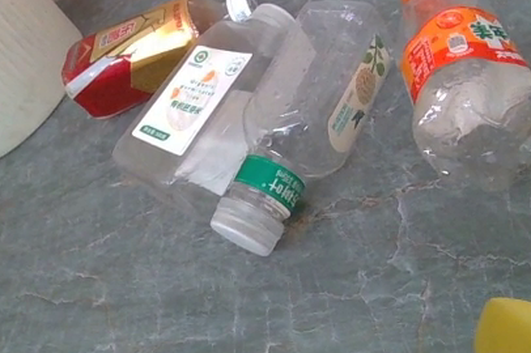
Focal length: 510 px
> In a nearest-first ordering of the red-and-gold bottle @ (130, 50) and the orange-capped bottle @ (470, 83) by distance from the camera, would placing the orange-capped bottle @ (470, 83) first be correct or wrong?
Correct
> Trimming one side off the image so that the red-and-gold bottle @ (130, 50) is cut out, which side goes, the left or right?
Left
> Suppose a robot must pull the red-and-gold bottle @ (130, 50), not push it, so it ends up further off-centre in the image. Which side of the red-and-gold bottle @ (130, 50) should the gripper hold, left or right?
Left
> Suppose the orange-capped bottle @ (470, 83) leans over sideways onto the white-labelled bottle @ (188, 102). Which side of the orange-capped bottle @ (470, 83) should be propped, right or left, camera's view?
Left
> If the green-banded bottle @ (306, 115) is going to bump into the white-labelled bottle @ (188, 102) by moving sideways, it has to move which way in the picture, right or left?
Left
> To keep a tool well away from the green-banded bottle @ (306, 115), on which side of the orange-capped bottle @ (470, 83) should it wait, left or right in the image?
Right
